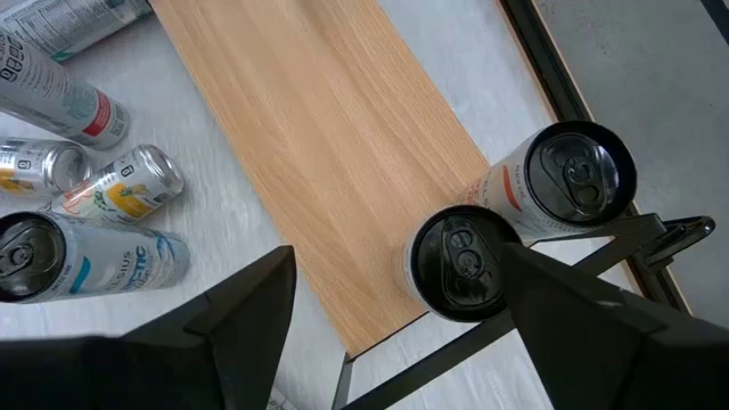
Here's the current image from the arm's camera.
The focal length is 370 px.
Compute the lateral displacement of the dark lid near (464,234) from the center of the fingertips. In centimeters, please. Leave out the unit. Count right as positive.
+3.8
Compute the lateral displacement of the can near (70,257) from the center of the fingertips. In centimeters, please. Leave out the unit. Positive means right.
-18.7
Compute the lateral displacement of the light wooden board near (358,153) from the center of the fingertips. In centimeters, please. Leave out the unit. Positive means right.
-1.4
How far must the end effector move forward until its tips are level with the dark lid near (464,234), in centimeters? Leave out the unit.
6.2
Teleop check — nudging the hand 10 cm forward, would it still be short of the light wooden board near (358,153)?
Yes.
Along the gripper's pointing direction, would the can near (70,257) lie beyond a 8 cm advance?
Yes.
